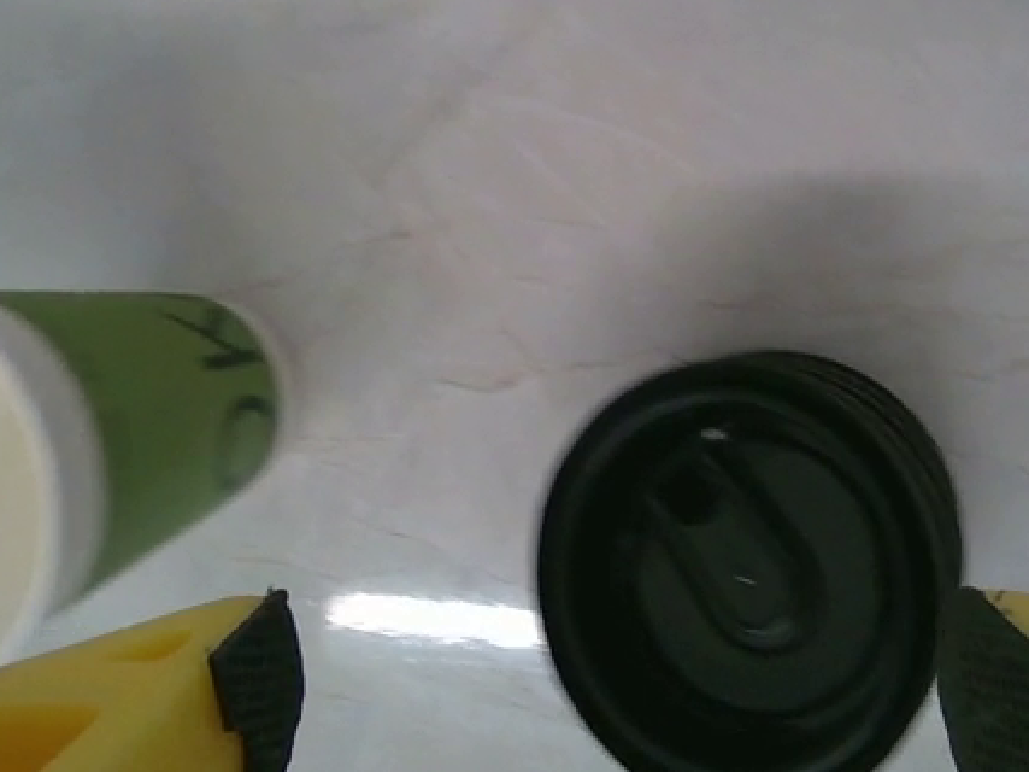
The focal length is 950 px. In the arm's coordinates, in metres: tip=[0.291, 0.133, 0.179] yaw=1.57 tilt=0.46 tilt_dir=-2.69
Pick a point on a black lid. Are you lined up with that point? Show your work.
Black lid: pixel (750, 548)
Spot straight below the gripper: (730, 420)
Gap right in the picture ≈ 0.004 m
Gap up in the picture ≈ -0.030 m
Picture right, in the arm's axes = (cos(yaw), sin(yaw)) = (cos(1.57), sin(1.57)) = (0.001, 1.000)
Picture up, in the arm's axes = (-sin(yaw), cos(yaw)) = (-1.000, 0.001)
Move = gap right × picture right + gap up × picture up = 0.004 × (0.001, 1.000) + (-0.030) × (-1.000, 0.001) = (0.030, 0.004) m
New position = tip + move = (0.291, 0.133) + (0.030, 0.004) = (0.321, 0.137) m
Length of the move = √(0.030² + 0.004²) = 0.030 m
Lined up (within 0.02 m)? 0.030 ≥ 0.02, so no
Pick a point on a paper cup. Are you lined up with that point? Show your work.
Paper cup: pixel (32, 437)
Spot straight below the gripper: (730, 420)
Gap right in the picture ≈ -0.131 m
Gap up in the picture ≈ 0.003 m
Picture right, in the arm's axes = (cos(yaw), sin(yaw)) = (cos(1.57), sin(1.57)) = (0.001, 1.000)
Picture up, in the arm's axes = (-sin(yaw), cos(yaw)) = (-1.000, 0.001)
Move = gap right × picture right + gap up × picture up = -0.131 × (0.001, 1.000) + 0.003 × (-1.000, 0.001) = (-0.003, -0.131) m
New position = tip + move = (0.291, 0.133) + (-0.003, -0.131) = (0.288, 0.002) m
Length of the move = √((-0.003)² + (-0.131)²) = 0.131 m
Lined up (within 0.02 m)? 0.131 ≥ 0.02, so no
